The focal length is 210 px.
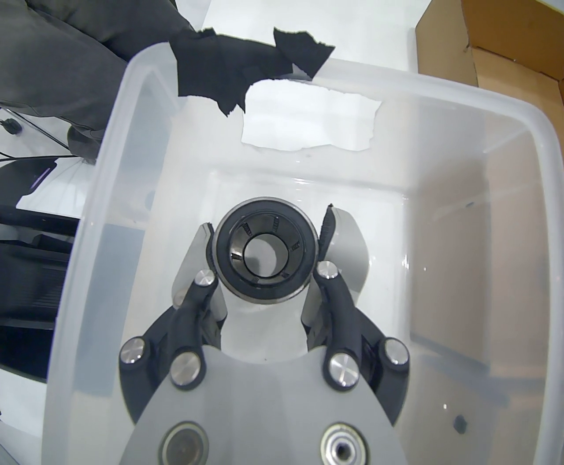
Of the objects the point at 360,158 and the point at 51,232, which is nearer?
the point at 360,158

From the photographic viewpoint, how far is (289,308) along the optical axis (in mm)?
163

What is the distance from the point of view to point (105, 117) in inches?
13.43

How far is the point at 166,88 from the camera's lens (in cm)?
10.0

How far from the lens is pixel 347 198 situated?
18.0 cm

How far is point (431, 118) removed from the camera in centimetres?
10.1

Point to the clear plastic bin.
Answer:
(441, 91)

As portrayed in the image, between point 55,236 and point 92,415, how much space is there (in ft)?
1.814

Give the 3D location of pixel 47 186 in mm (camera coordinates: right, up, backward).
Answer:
(-467, 74, -399)

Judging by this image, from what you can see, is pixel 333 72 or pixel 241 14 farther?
pixel 241 14

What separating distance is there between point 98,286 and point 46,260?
0.537 meters

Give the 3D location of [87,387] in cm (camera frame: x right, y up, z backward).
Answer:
(-7.2, -6.3, -7.3)

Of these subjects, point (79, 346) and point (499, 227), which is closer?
point (79, 346)

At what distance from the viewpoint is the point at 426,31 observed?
194 millimetres

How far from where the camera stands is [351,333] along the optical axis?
0.068m

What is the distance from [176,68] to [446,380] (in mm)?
226

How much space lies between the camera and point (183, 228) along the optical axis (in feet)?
0.562

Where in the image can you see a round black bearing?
(264, 252)

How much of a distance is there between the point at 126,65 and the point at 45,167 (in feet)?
0.945
